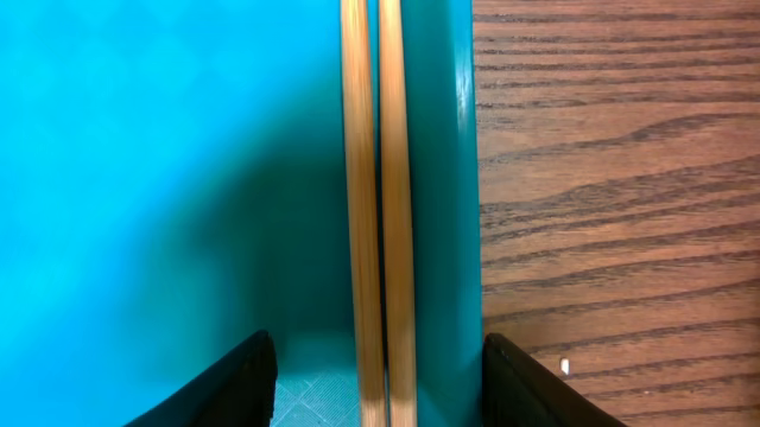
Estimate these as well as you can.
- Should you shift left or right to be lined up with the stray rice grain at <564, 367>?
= right
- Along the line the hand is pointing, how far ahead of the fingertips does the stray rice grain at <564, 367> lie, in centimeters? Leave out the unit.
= 0.8
